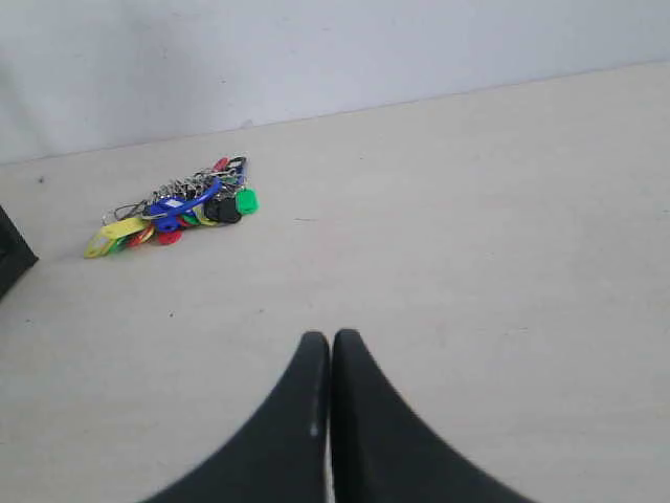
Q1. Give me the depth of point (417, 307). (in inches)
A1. 14.5

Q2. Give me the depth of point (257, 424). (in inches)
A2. 3.1

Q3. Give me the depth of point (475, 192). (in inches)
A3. 18.6

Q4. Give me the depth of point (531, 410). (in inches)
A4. 11.4

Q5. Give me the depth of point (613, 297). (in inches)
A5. 13.5

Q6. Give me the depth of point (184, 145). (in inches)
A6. 27.4

